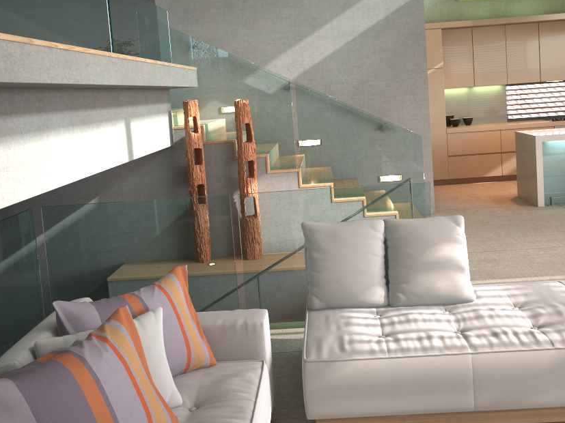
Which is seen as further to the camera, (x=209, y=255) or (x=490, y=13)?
(x=490, y=13)

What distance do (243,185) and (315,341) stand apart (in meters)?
3.13

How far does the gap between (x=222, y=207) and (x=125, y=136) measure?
1.10 meters

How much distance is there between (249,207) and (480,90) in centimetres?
692

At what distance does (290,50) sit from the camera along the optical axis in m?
7.32

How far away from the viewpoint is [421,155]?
6156 millimetres

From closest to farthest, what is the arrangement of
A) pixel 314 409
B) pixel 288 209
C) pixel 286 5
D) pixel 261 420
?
1. pixel 261 420
2. pixel 314 409
3. pixel 288 209
4. pixel 286 5

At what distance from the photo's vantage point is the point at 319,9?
719 centimetres

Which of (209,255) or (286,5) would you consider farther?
(286,5)

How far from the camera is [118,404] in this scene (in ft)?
7.04

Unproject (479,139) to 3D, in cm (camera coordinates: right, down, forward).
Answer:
(312, -113, 938)

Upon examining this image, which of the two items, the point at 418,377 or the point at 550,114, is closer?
the point at 418,377

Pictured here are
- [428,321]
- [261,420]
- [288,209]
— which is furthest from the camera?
[288,209]

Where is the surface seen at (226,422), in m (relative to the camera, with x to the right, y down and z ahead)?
(-0.21, 0.80, 2.42)

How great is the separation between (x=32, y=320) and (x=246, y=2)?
4618 mm

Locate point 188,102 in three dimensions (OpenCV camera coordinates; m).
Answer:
(-0.93, -1.08, 5.93)

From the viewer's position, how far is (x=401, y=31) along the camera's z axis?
7179mm

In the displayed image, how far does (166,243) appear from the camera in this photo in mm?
4302

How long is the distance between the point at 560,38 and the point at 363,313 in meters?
7.70

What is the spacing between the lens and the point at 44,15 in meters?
3.21

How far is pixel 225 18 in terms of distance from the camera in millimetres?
7288

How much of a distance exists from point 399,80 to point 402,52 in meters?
0.35

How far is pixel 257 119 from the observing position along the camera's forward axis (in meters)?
6.20
